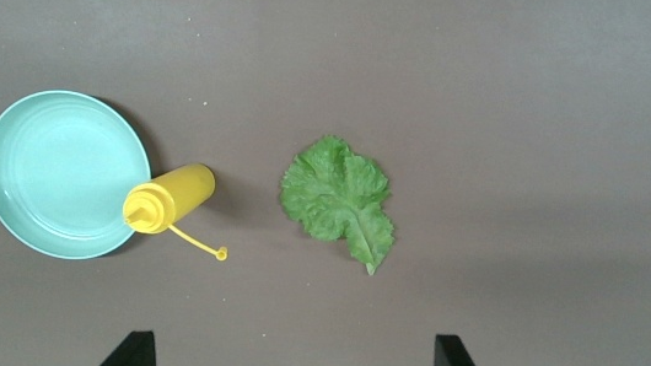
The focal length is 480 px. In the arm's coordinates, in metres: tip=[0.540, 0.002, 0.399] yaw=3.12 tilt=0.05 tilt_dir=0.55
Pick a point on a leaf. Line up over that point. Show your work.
Leaf: at (334, 189)
Where the gripper would land: (331, 177)
Error right in the picture: about 0.002 m
Error up in the picture: about -0.015 m
Picture right, in the arm's axes = (cos(yaw), sin(yaw)) = (cos(3.12), sin(3.12)) = (-1.000, 0.022)
Picture up, in the arm's axes = (-sin(yaw), cos(yaw)) = (-0.022, -1.000)
Move = error right * picture right + error up * picture up = 0.002 * (-1.000, 0.022) + (-0.015) * (-0.022, -1.000) = (-0.002, 0.015) m
Target = tip + move = (0.540, 0.002) + (-0.002, 0.015) = (0.538, 0.017) m
Length of the move = sqrt((-0.002)^2 + 0.015^2) = 0.015 m
Lined up before the move (within 0.02 m)? 0.015 < 0.02, so yes
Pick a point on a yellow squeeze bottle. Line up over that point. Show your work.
Yellow squeeze bottle: at (162, 200)
Where the gripper would land: (331, 177)
Error right in the picture: about -0.145 m
Error up in the picture: about 0.001 m
Picture right, in the arm's axes = (cos(yaw), sin(yaw)) = (cos(3.12), sin(3.12)) = (-1.000, 0.022)
Picture up, in the arm's axes = (-sin(yaw), cos(yaw)) = (-0.022, -1.000)
Move = error right * picture right + error up * picture up = -0.145 * (-1.000, 0.022) + 0.001 * (-0.022, -1.000) = (0.145, -0.004) m
Target = tip + move = (0.540, 0.002) + (0.145, -0.004) = (0.685, -0.002) m
Length of the move = sqrt(0.145^2 + (-0.004)^2) = 0.145 m
Lined up before the move (within 0.02 m)? 0.145 >= 0.02, so no
